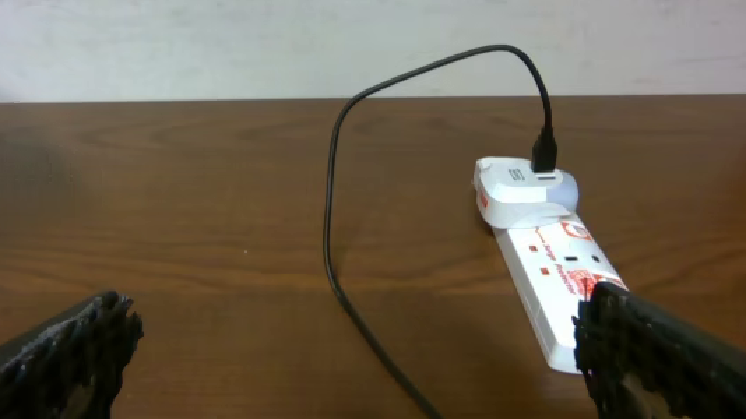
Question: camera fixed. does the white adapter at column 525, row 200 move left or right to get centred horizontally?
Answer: Left

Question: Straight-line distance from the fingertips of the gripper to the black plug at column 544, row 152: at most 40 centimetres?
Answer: Yes

